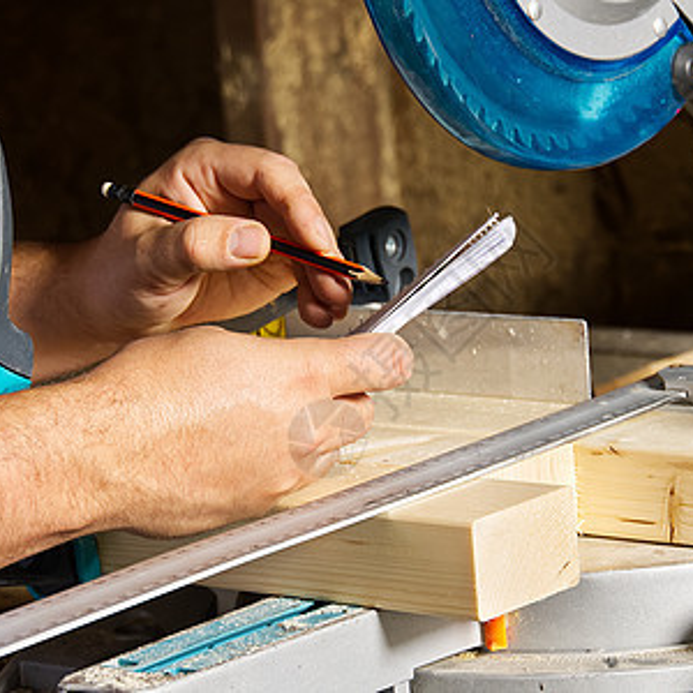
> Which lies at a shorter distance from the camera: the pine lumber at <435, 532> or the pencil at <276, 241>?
The pine lumber.
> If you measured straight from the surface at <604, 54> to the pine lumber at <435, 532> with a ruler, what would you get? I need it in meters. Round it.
0.3 m.
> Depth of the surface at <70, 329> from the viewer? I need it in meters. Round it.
1.7 m.
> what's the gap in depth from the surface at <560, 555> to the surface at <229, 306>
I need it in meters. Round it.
0.3 m.
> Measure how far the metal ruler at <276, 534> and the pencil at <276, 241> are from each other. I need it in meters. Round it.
0.3 m.
